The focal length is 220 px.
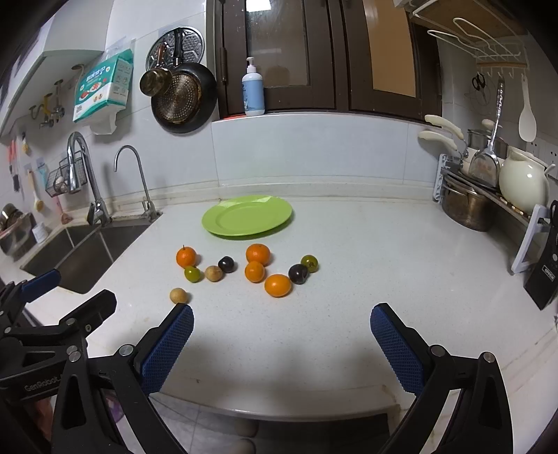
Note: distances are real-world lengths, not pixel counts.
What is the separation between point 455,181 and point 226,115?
0.70 meters

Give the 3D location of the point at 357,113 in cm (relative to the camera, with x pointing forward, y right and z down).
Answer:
(54.8, 23.1, -38.7)

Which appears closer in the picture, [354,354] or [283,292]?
[354,354]

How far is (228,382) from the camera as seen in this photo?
0.19 meters

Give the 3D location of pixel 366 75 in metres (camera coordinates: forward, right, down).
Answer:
(0.478, 0.259, -0.502)

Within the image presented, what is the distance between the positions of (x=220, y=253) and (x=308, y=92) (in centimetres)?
52.2

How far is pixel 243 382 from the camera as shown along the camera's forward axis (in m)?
0.19

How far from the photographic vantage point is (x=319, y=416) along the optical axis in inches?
6.12

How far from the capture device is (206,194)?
644 mm

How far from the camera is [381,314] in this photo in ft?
0.31

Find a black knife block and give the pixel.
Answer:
(544, 272)

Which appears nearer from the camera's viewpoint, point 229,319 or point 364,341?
point 364,341

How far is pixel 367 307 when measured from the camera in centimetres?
27.2

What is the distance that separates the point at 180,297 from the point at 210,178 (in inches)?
17.69

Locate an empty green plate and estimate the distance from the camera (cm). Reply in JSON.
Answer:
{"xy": [246, 215], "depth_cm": 52.6}

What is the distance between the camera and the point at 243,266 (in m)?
0.36

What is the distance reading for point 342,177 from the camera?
60.4cm

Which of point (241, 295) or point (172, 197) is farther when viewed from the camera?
point (172, 197)

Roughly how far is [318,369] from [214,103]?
2.106 feet
